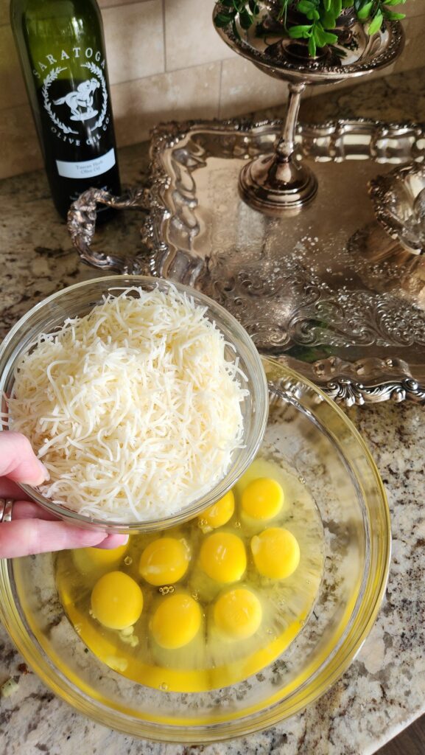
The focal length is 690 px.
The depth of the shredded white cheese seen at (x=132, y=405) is 0.42 m.
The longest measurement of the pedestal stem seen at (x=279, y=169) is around 0.13 m.
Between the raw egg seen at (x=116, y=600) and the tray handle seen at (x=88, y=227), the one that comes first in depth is the raw egg.
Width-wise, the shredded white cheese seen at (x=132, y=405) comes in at 0.14 m.
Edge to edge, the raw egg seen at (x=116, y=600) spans 0.04 m.
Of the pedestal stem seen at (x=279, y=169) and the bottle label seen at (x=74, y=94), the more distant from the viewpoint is the pedestal stem.
